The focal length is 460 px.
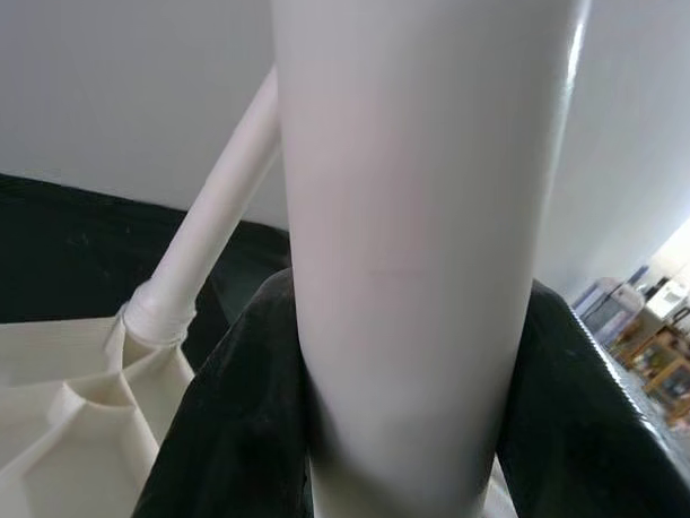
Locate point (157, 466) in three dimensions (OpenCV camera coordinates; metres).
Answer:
(-0.023, 0.025, 0.056)

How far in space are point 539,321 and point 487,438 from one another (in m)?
0.019

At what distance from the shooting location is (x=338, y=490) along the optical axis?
7.1 cm

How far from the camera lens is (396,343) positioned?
58 mm

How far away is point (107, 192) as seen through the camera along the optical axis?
20.66 inches

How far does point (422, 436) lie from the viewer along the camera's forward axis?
6.2 cm

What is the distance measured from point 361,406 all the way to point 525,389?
2.3 centimetres

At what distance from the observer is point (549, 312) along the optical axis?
66 mm

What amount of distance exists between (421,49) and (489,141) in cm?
1.3

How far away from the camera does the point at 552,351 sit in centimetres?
6.1

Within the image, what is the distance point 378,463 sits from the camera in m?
0.065

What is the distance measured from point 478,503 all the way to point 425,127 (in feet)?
0.204

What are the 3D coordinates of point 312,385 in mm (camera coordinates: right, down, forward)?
(-5, 18, 66)

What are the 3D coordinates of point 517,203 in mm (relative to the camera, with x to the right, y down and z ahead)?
(21, -7, 55)

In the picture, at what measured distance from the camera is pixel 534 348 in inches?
2.48

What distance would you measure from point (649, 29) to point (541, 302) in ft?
3.254

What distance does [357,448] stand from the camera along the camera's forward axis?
0.065 metres

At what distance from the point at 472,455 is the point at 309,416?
2.5 centimetres
